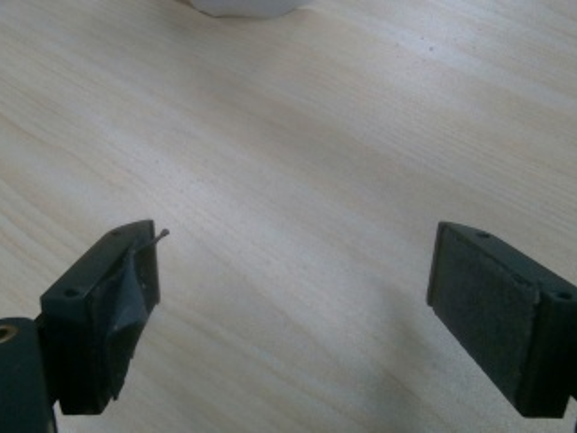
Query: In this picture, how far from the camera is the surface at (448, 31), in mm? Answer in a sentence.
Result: The depth of the surface at (448, 31) is 170 millimetres.
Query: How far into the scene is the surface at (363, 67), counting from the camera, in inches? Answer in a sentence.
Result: The surface at (363, 67) is at a depth of 6.3 inches.
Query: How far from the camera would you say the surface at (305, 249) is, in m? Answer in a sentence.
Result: The z-distance from the camera to the surface at (305, 249) is 0.125 metres.
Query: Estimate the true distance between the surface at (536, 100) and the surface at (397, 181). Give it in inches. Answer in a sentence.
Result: The direct distance between the surface at (536, 100) and the surface at (397, 181) works out to 2.6 inches.
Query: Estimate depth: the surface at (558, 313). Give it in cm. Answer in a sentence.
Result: Relative to the camera, the surface at (558, 313) sits at a depth of 6.4 centimetres.
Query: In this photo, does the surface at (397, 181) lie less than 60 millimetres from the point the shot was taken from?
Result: no
